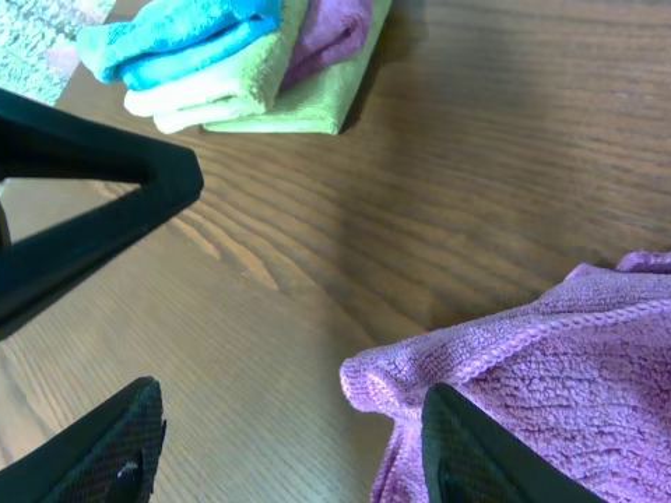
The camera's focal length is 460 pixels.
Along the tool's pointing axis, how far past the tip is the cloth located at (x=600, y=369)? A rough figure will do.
2 inches.

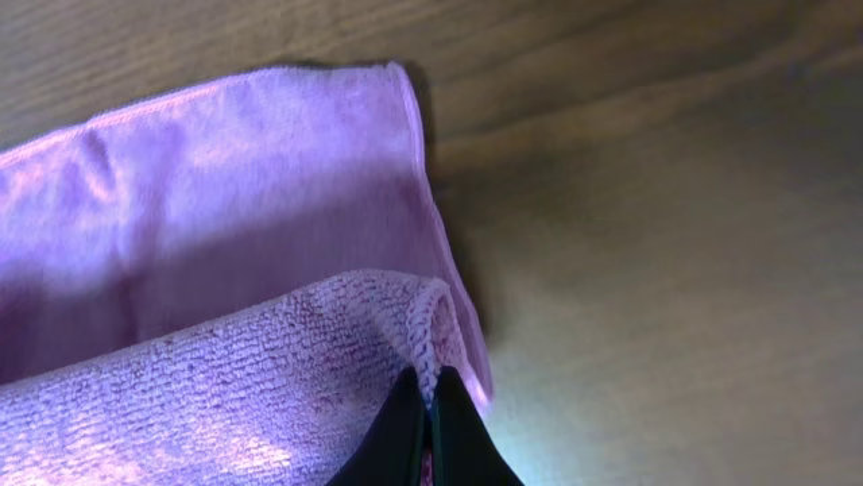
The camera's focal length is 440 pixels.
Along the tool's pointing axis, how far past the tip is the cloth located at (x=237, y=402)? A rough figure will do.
1 inch.

